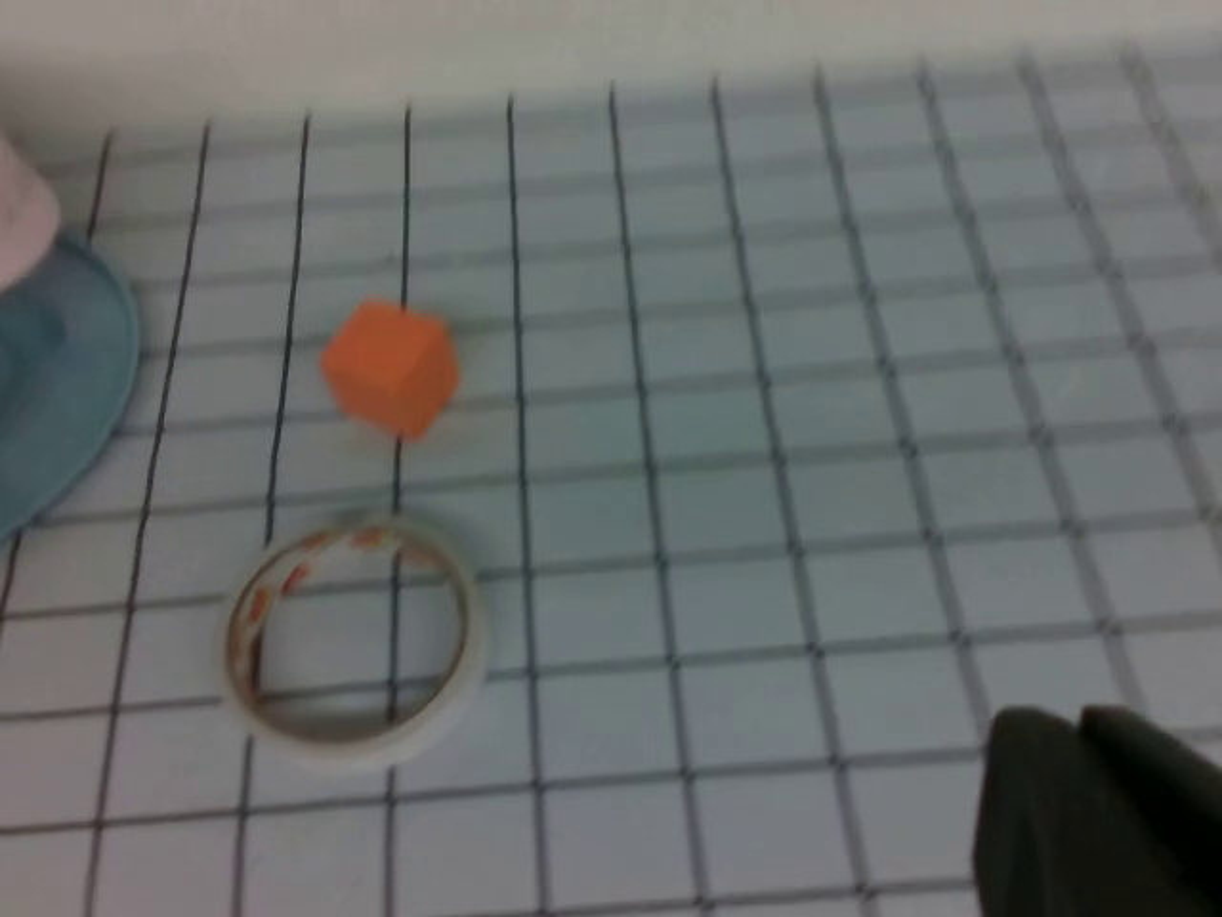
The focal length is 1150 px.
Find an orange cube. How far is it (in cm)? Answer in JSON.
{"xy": [388, 363], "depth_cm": 45.1}
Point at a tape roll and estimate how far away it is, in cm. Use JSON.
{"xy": [291, 562], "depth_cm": 43.1}
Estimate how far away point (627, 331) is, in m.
0.498
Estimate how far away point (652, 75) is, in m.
0.586
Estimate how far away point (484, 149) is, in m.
0.568
